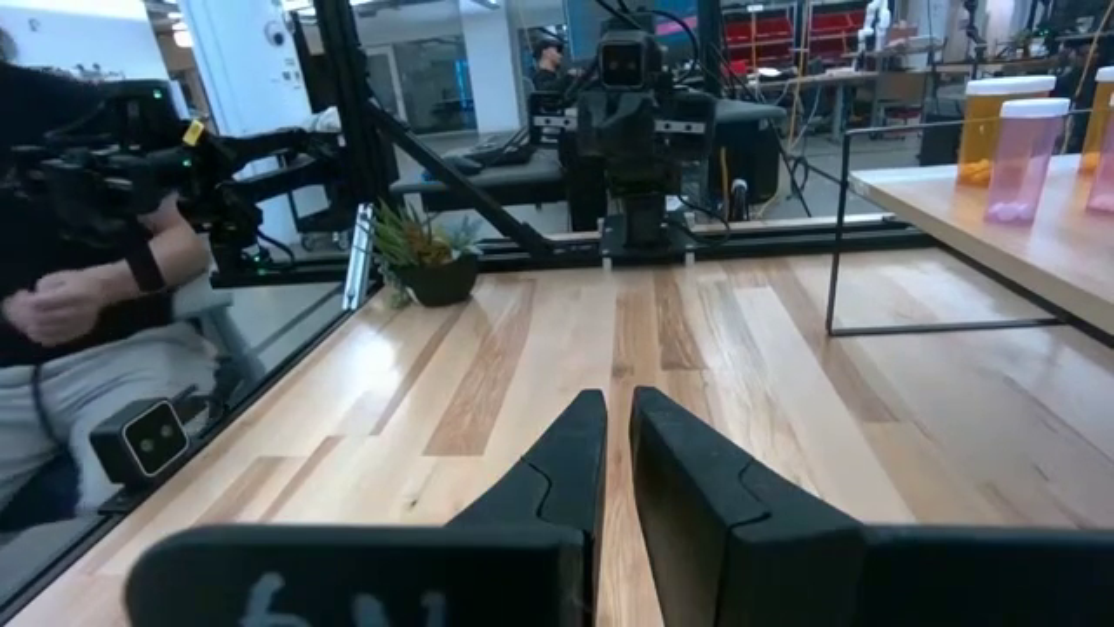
### Which side of the frame should the arm head for if it wants to avoid the bottle near column 1031, row 115: left or right?
a) left
b) right
a

### To tow the white cap near column 1012, row 86 further from the centre of the photo, which side of it should the rope be tied to, left or right?
a) right
b) left
a

